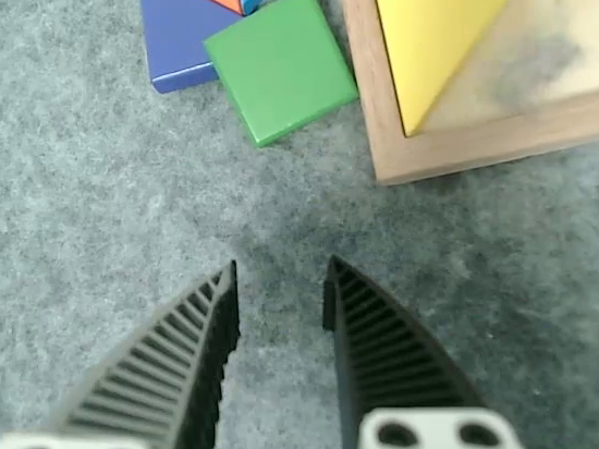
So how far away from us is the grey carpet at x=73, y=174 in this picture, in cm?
The grey carpet at x=73, y=174 sits about 16.7 cm away.
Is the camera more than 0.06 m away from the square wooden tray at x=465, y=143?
Yes.
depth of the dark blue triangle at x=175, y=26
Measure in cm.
Estimated at 16.0 cm.
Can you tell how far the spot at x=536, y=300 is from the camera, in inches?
The spot at x=536, y=300 sits about 5.1 in away.
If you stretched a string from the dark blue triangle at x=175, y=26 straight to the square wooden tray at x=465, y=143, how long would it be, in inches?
It comes to 3.9 in.
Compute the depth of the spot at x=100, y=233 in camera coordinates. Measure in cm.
It's about 16.2 cm away.
